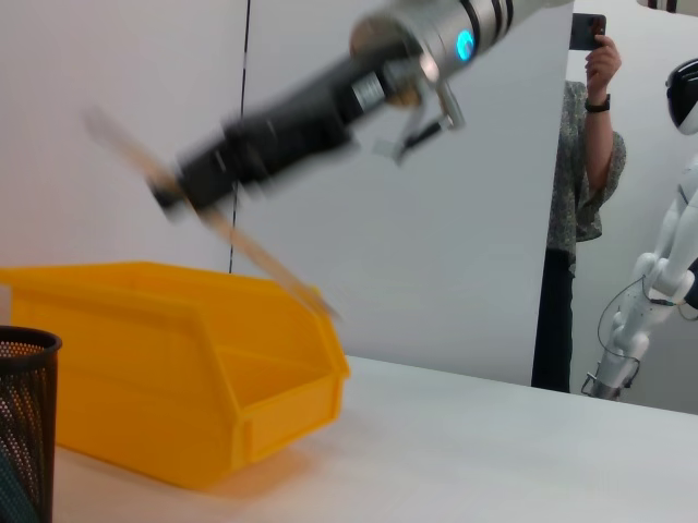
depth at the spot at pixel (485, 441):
557 millimeters
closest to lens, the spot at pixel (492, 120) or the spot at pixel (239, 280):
the spot at pixel (239, 280)
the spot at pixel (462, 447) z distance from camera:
537 millimeters
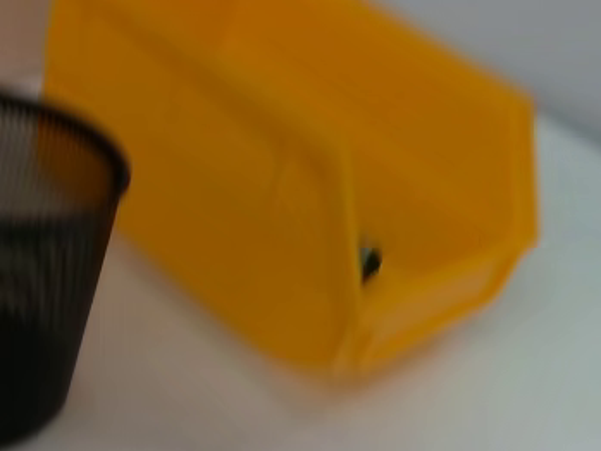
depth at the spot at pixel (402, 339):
437 millimeters
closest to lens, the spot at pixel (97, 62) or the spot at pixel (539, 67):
the spot at pixel (97, 62)
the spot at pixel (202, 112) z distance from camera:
426 millimeters
